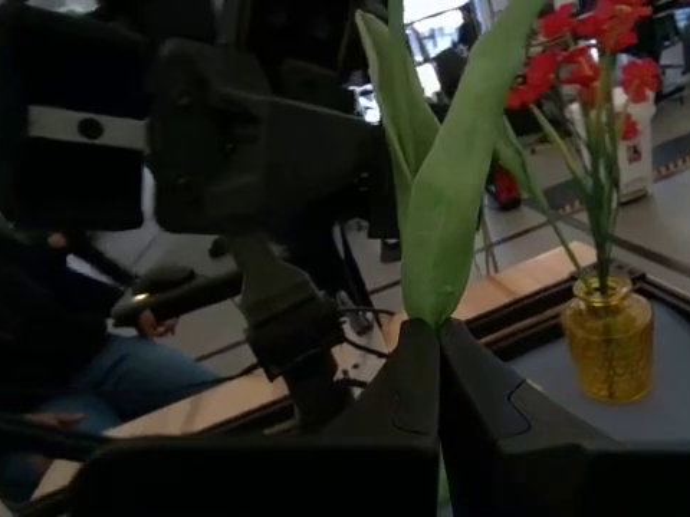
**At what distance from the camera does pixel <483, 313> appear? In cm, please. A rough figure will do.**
Maybe 54 cm.

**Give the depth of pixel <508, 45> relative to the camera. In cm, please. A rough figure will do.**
11 cm from the camera.

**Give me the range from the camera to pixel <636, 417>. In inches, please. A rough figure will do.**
14 in.

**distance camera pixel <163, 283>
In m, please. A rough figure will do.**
0.91 m.

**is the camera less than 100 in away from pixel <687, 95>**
no

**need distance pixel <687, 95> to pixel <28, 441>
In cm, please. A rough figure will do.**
Just about 529 cm.

